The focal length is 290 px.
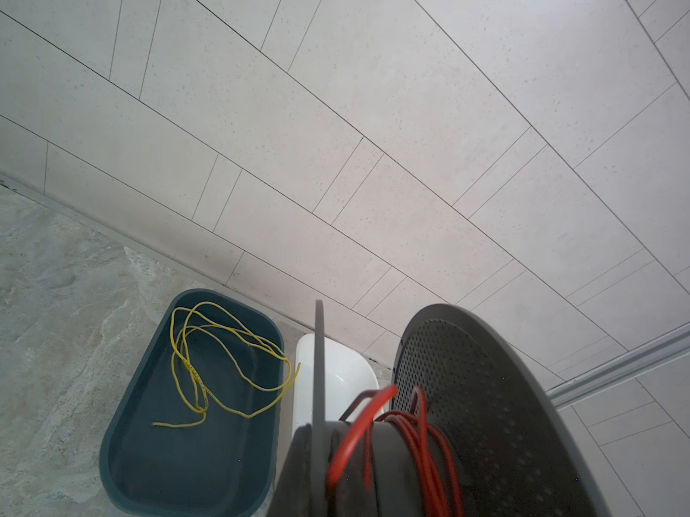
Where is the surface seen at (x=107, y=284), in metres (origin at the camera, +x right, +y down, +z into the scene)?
(-0.330, 0.033, 0.367)

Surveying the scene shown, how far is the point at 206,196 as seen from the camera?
43.9 centimetres

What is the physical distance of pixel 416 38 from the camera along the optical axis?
357 mm

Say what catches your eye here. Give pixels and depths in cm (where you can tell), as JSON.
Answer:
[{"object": "yellow wire", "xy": [223, 358]}, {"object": "dark blue bin", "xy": [212, 465], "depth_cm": 30.5}]

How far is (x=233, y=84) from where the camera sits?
0.36 meters

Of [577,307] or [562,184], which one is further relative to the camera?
[577,307]

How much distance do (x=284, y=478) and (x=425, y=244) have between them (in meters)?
0.48

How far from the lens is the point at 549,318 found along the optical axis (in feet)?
2.03

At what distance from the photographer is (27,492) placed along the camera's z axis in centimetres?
20.8

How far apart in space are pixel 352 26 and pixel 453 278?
399mm

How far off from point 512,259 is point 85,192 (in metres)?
0.71

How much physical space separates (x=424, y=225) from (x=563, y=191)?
0.654ft

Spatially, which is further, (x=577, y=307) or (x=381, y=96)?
(x=577, y=307)

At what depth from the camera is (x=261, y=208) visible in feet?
1.50

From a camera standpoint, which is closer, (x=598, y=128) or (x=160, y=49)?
(x=160, y=49)

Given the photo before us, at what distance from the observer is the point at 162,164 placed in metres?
0.41

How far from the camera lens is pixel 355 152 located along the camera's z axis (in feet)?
1.38

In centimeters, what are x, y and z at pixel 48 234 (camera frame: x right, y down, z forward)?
(-41.0, -3.3, 35.8)
